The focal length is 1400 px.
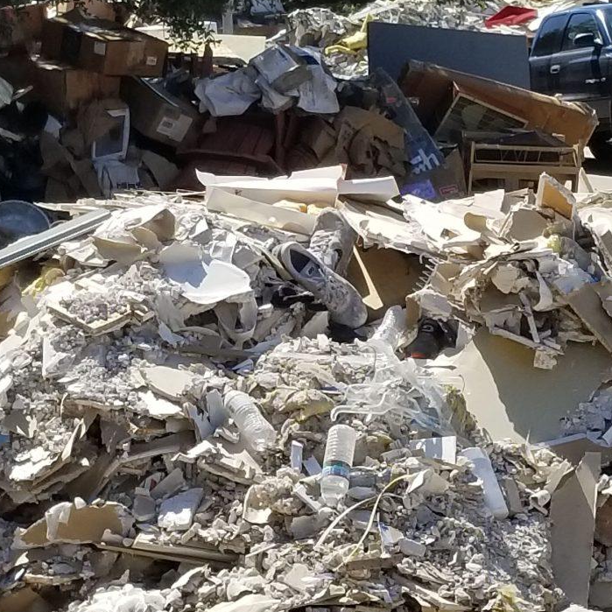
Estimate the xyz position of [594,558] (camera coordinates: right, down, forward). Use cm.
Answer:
(107, 94, 521)

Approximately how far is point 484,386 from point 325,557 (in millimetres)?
1657

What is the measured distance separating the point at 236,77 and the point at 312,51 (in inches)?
58.1

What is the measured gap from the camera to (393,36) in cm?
1362

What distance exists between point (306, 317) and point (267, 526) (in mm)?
1722

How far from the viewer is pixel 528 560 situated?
4842 millimetres

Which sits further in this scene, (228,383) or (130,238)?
(130,238)

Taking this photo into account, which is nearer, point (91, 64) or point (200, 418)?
point (200, 418)

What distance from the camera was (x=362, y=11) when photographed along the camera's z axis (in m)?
27.0

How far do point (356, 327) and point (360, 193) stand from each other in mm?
1284

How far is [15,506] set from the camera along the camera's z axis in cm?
524

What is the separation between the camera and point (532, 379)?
598cm

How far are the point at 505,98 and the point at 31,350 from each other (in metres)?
7.30

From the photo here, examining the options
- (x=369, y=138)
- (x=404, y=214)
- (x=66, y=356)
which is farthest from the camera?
(x=369, y=138)

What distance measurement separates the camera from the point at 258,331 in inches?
239

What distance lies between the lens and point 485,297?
6.09 m

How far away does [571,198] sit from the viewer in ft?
21.2

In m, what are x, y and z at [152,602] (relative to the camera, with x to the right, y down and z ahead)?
(-0.52, 1.00, 4.72)

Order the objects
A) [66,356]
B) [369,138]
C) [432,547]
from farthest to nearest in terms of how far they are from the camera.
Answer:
[369,138]
[66,356]
[432,547]

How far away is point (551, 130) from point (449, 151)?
113cm

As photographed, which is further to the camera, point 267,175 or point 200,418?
point 267,175

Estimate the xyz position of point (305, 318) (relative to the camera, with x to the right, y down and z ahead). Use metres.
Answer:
(0.00, 0.06, 6.34)

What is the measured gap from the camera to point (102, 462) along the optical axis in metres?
5.21
